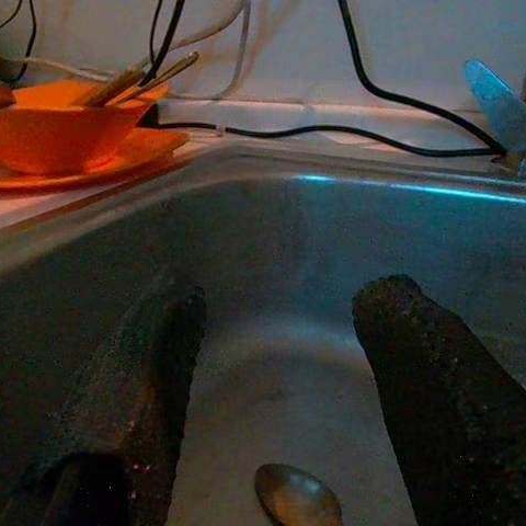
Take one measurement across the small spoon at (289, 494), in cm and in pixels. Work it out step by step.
Physical size ≈ 5.3 cm
Edge pixels: (255, 494), (334, 494)
Size in pixels = 334 − 255 = 79 px
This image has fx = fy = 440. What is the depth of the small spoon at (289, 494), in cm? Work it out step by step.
Distance from the camera = focal length × physical size ÷ size in pixels = 440 × 5.3 ÷ 79 = 29.5 cm
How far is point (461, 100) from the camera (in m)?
0.369
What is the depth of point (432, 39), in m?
0.361
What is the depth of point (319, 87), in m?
0.428
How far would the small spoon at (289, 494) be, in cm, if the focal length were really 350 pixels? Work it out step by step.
Distance from the camera = focal length × physical size ÷ size in pixels = 350 × 5.3 ÷ 79 = 23.5 cm
